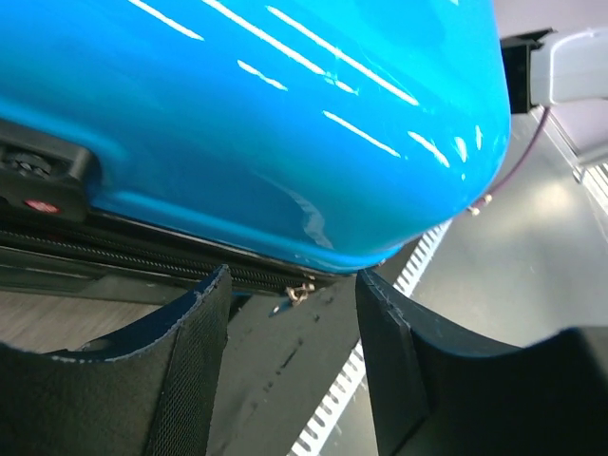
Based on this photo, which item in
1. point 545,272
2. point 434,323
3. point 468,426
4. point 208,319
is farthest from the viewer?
point 545,272

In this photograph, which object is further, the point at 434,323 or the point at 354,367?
the point at 354,367

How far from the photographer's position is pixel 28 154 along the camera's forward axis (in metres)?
0.106

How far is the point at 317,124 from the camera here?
11.4 cm

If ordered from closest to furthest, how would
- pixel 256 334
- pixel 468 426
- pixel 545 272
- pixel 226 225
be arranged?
1. pixel 468 426
2. pixel 226 225
3. pixel 256 334
4. pixel 545 272

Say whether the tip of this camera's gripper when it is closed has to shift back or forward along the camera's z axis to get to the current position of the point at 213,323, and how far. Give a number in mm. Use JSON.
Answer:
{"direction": "back", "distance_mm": 32}

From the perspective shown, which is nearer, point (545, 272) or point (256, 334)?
point (256, 334)

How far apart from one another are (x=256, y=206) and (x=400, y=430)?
3.50 inches

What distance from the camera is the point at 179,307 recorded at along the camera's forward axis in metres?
0.102

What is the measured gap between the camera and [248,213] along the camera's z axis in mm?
147

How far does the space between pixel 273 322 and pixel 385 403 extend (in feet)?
0.697

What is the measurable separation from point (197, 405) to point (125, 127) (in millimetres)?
81

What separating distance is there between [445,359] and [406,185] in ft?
0.259

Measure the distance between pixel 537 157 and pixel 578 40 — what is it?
1.089 ft

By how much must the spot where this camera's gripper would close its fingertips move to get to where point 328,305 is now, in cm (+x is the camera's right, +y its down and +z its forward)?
(2.4, 5.0, 18.7)

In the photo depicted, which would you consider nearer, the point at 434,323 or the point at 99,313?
the point at 434,323

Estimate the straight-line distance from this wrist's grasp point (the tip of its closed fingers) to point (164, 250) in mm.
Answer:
64

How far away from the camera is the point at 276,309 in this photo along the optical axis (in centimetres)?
31.1

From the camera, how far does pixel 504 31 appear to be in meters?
0.619

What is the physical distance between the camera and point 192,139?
11.3 centimetres

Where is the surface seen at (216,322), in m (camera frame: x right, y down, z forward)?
(-0.029, 0.030, 0.122)

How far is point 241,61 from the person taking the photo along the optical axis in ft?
0.332

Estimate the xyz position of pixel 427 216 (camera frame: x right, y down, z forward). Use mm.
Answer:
(47, -5, 142)

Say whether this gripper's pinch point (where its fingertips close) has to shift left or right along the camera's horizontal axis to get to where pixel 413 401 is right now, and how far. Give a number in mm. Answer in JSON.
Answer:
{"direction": "right", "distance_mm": 26}

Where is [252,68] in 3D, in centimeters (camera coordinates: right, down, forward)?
(-1.5, -4.4, 10.3)

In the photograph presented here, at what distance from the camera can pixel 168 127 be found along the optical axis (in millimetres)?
109

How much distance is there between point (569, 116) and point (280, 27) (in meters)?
0.722
